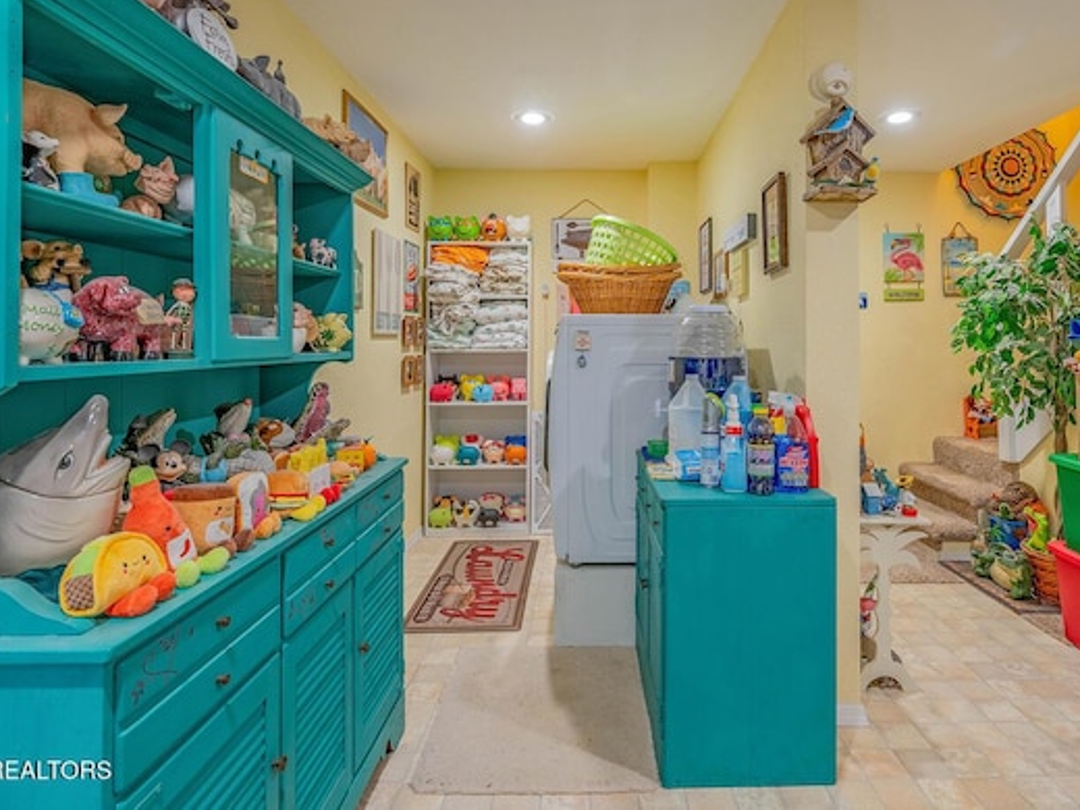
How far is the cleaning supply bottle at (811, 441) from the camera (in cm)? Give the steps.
Endpoints: (801, 398), (819, 487)
Actual size: about 28.8 cm
Size in the image = sqrt((819 - 801)^2 + (487 - 398)^2) = 91 px
Focal length: about 640 px
Depth = focal length * actual size / size in the image = 640 * 28.8 / 91 = 202.5 cm
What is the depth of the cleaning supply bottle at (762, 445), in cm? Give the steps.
Endpoints: (760, 405), (760, 495)
Actual size: about 26.9 cm
Size in the image = 495 - 405 = 90 px
Depth = focal length * actual size / size in the image = 640 * 26.9 / 90 = 191.3 cm
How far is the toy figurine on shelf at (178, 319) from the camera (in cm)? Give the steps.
Endpoints: (182, 277), (176, 352)
Actual size: about 15.6 cm
Size in the image = sqrt((182 - 176)^2 + (352 - 277)^2) = 75 px
Depth = focal length * actual size / size in the image = 640 * 15.6 / 75 = 133.1 cm
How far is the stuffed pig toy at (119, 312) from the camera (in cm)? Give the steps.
Endpoints: (74, 305), (161, 305)
Actual size: about 15.6 cm
Size in the image = 161 - 74 = 87 px
Depth = focal length * actual size / size in the image = 640 * 15.6 / 87 = 114.8 cm
